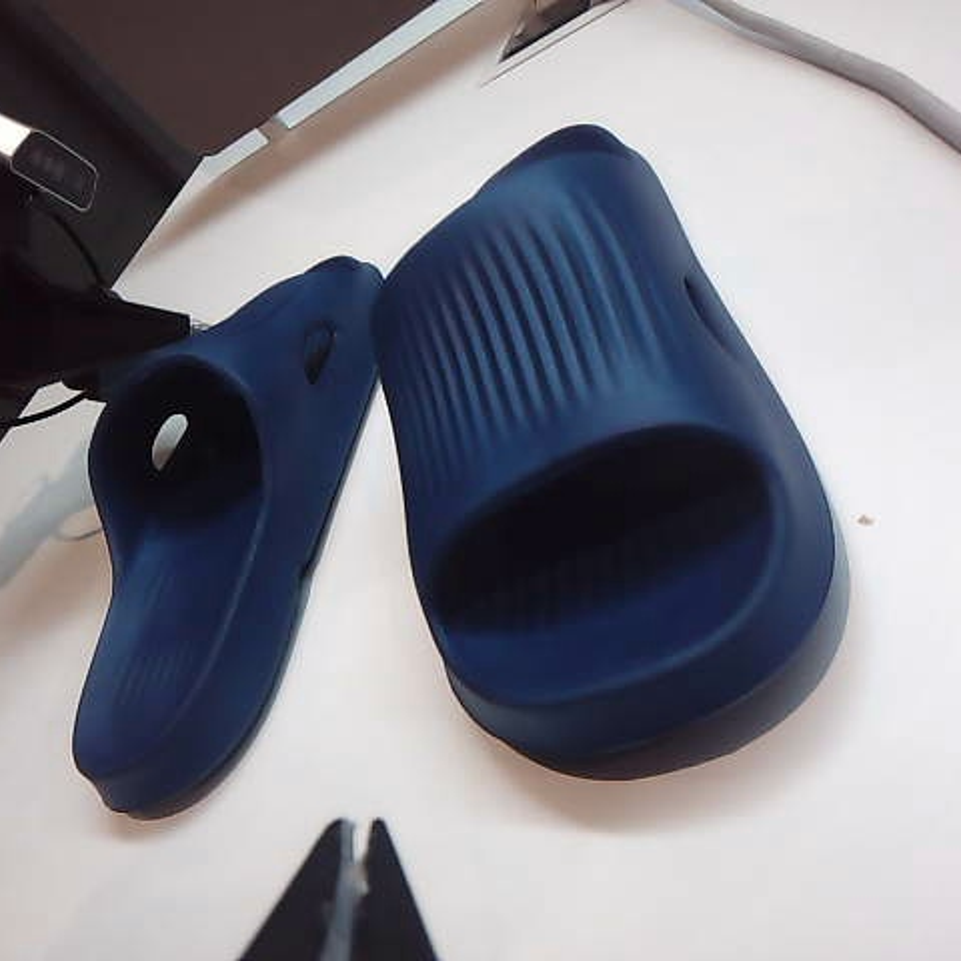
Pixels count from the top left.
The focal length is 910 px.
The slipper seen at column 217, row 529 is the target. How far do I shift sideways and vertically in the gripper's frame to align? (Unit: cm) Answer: left 9.0cm, down 13.3cm
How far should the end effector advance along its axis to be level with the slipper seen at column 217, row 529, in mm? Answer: approx. 246mm
